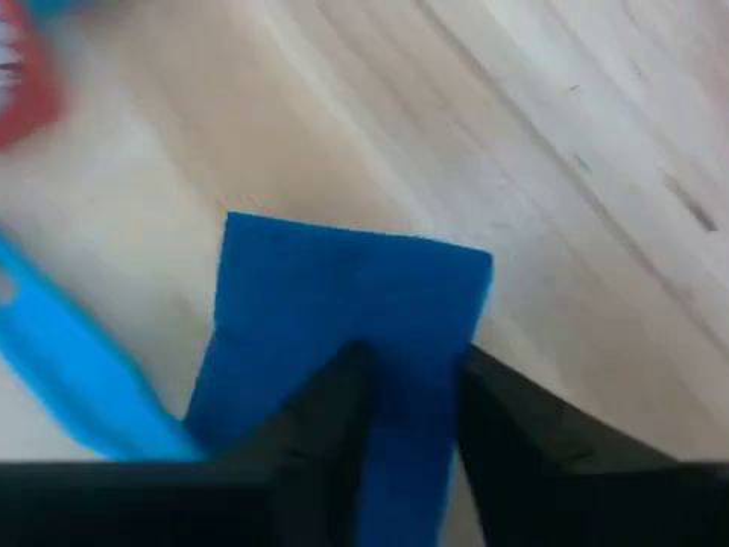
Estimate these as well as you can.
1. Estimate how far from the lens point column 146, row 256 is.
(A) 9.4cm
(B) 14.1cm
(B) 14.1cm
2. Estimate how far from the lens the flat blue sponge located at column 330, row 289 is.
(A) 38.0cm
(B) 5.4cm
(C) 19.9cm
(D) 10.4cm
(D) 10.4cm
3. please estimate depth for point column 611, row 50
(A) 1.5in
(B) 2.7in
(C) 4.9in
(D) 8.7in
(C) 4.9in
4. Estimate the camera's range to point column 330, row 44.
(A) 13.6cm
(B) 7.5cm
(A) 13.6cm
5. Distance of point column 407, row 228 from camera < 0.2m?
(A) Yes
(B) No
(A) Yes
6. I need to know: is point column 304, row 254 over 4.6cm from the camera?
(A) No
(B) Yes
(B) Yes
